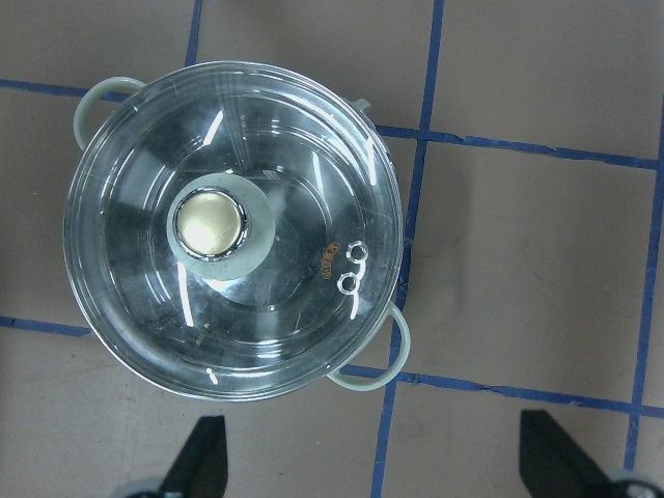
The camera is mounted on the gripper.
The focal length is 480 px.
how much left or right till im lined up with the lid
In centimeters, please. Answer: 7.2 cm to the left, more or less.
What distance along the pointing axis separates the jaws from the lid? In centimeters, please. Answer: It's 12.9 cm.
